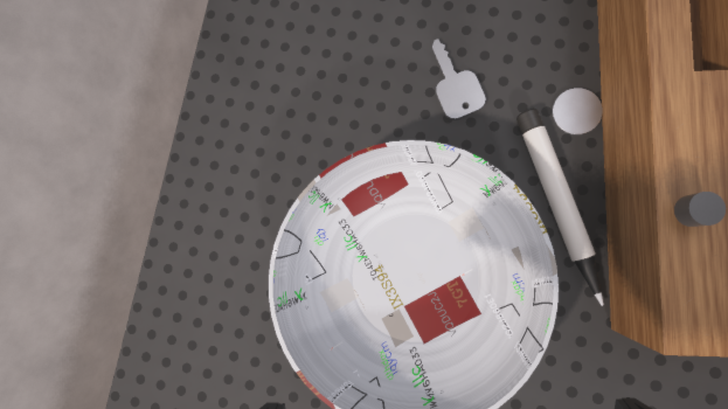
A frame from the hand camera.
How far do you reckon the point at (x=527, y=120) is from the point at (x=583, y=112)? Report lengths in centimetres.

3 centimetres.

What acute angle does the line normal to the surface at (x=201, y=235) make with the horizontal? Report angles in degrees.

90°.

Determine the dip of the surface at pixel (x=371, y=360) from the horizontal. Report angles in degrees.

38°.

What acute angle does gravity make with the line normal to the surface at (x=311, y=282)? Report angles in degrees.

45°.

